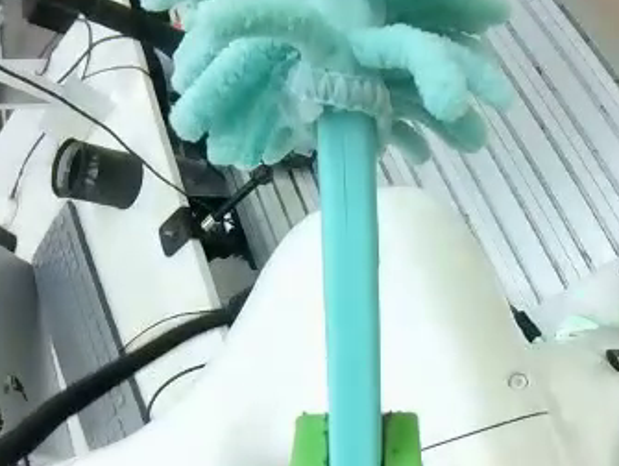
From where this photo was taken, how far away is pixel (106, 124)? Report lengths in cm. Just the number.
=> 109.8
From where this photo was taken, how far away is pixel (350, 124)? Report lengths in cm. Just the number.
=> 11.3
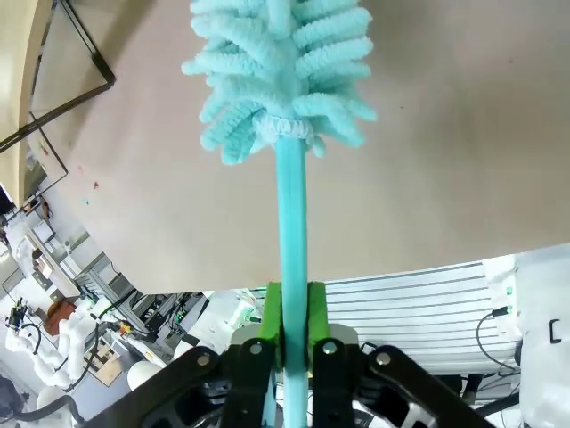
From where this photo was taken, how far away is pixel (107, 20)? Report lengths in cm. Just the number.
=> 32.0
From where this photo was taken, how far away is pixel (34, 241)? Report lengths in cm. Just the number.
=> 161.4
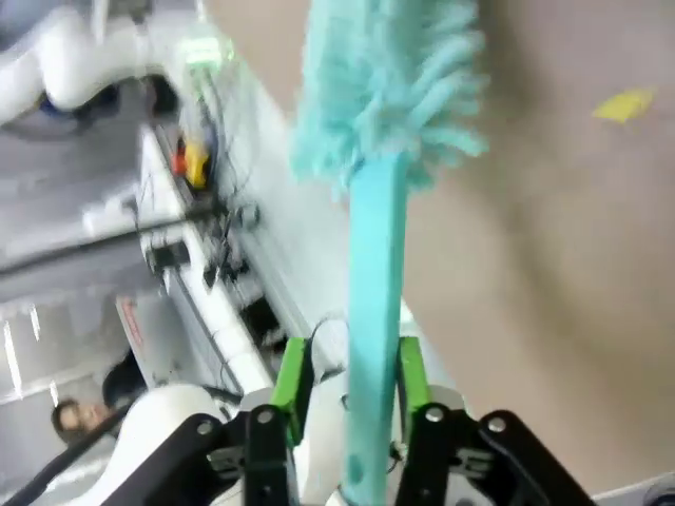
From where this photo was taken, how far away is pixel (386, 402)? Report lengths in cm. Just the number.
=> 13.1
From where this photo was taken, how far away is pixel (247, 451)? Report lengths in cm. Just the number.
=> 8.6
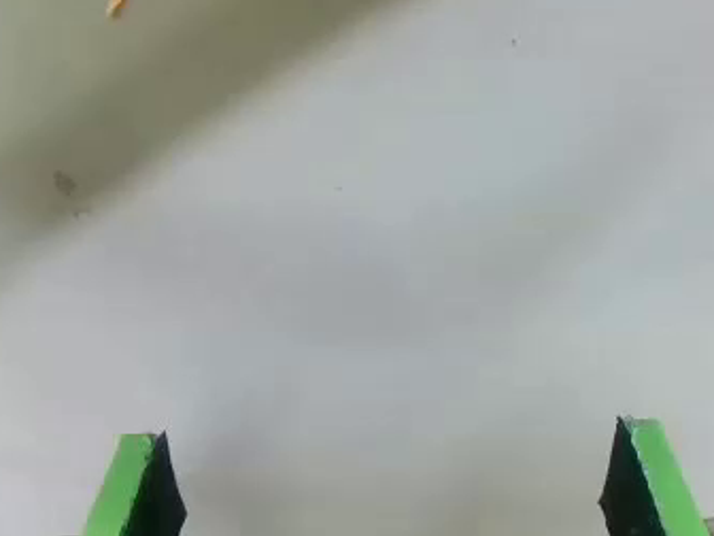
From where this photo was taken, how far away is pixel (302, 196)? Report lengths in cm. Just the number.
=> 24.4
From where this photo was taken, how far away is pixel (69, 260)? Report lengths in cm. Just the number.
=> 25.5
